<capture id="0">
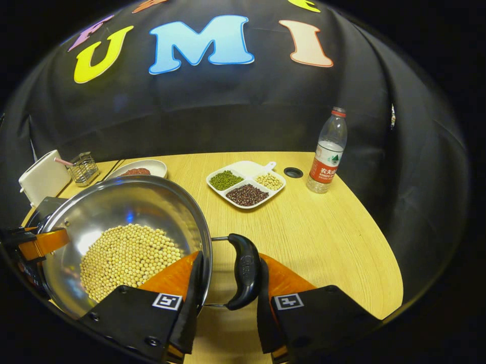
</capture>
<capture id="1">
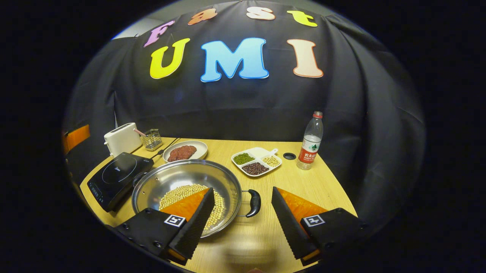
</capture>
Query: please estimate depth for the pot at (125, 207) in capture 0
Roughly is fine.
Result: 203 mm.
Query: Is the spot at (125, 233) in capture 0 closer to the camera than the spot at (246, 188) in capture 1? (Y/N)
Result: Y.
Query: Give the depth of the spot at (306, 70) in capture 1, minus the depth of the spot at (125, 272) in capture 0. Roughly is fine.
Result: 343 mm.
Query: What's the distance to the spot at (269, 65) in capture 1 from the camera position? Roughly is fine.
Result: 499 mm.
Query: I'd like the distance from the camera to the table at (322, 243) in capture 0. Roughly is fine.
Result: 253 mm.
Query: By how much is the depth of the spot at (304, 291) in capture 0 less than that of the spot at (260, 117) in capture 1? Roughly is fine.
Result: 566 mm.
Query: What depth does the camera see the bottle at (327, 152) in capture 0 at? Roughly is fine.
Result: 314 mm.
